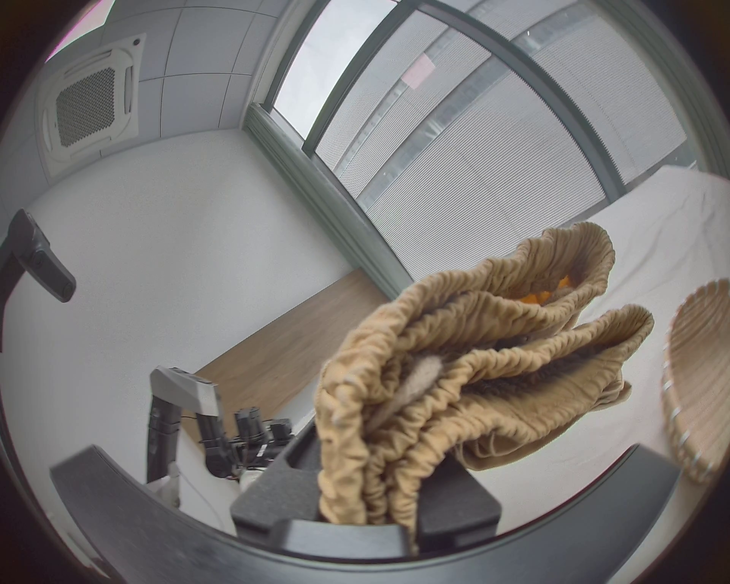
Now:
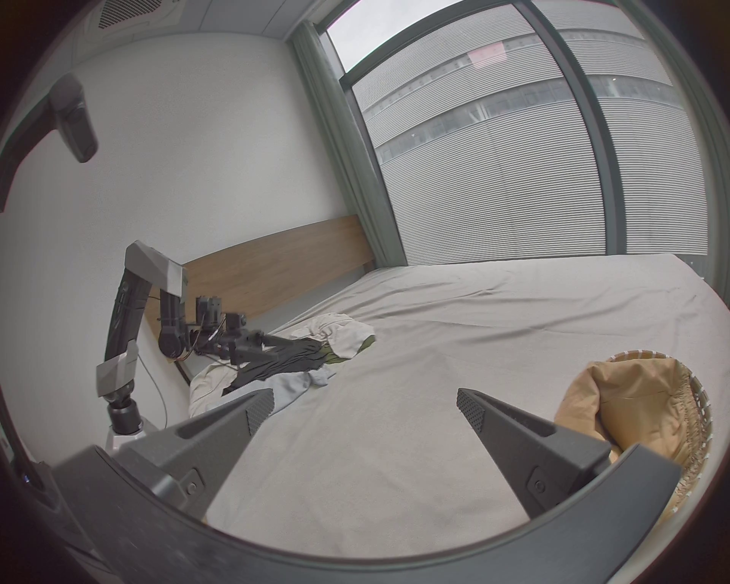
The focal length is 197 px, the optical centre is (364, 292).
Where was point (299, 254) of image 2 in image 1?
[317, 324]
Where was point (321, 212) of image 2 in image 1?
[327, 276]
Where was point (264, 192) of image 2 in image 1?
[266, 275]
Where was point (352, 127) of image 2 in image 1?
[328, 187]
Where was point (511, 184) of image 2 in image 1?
[493, 181]
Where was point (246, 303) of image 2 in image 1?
[278, 388]
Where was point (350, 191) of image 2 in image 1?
[347, 247]
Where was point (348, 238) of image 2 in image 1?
[360, 293]
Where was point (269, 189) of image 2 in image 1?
[271, 269]
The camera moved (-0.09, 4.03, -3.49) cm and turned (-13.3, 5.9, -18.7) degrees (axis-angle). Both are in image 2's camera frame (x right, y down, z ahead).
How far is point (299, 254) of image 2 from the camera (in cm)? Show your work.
Match in image 1: (317, 324)
Lens distortion: small
Corrected for the turn = (317, 324) rotated by (13.3, -5.9, 18.7) degrees = (295, 258)
Shift in x = 295 - 299 = -4 px, too small to triangulate
Estimated depth ~ 116.0 cm
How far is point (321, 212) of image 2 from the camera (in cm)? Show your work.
Match in image 1: (327, 276)
Lens distortion: small
Corrected for the turn = (327, 276) rotated by (13.3, -5.9, 18.7) degrees = (319, 212)
Shift in x = 319 - 321 = -2 px, too small to triangulate
Estimated depth ~ 136.9 cm
